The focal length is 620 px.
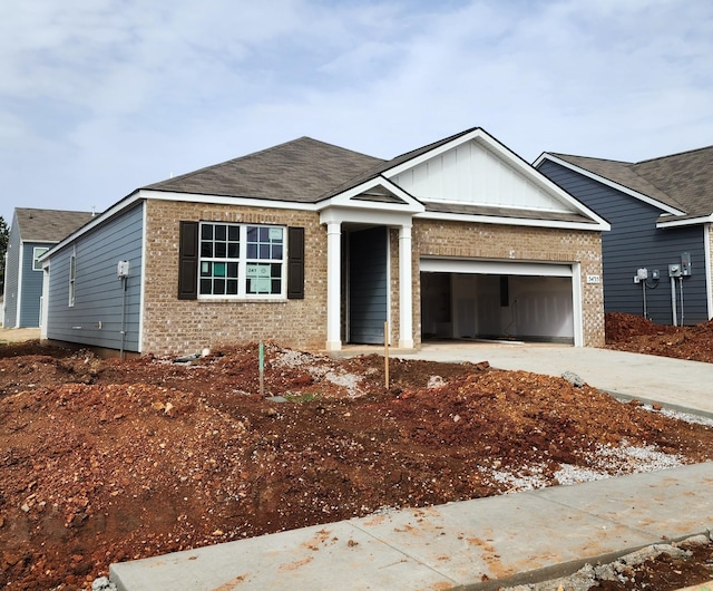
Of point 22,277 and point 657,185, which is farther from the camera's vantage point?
point 22,277

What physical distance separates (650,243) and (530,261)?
18.3 feet

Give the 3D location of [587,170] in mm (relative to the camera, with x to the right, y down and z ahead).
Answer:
(8479, -4597, 22594)

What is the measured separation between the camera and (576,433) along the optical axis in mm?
6383

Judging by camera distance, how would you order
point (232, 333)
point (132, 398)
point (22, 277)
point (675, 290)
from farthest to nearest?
1. point (22, 277)
2. point (675, 290)
3. point (232, 333)
4. point (132, 398)

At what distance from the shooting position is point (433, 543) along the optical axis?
3627 millimetres

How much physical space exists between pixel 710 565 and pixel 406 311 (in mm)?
11457

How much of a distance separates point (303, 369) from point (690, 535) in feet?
24.1

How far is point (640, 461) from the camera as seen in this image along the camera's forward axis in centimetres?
593

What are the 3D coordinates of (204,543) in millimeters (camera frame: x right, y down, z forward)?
(-948, 1546, 3842)

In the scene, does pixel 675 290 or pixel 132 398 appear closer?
pixel 132 398

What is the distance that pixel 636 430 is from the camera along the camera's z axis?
22.0ft

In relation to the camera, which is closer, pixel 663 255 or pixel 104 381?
pixel 104 381

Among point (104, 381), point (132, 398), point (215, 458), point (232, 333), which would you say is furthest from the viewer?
point (232, 333)

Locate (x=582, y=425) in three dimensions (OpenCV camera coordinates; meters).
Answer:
(2.39, 1.37, 6.52)

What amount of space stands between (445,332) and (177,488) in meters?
19.0

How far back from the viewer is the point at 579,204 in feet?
58.4

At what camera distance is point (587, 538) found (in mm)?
3729

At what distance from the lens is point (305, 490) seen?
452 cm

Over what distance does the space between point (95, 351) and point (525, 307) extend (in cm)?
1347

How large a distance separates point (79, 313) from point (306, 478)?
15644 mm

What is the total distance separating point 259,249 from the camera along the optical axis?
13.6 meters

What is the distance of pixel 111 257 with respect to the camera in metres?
15.0
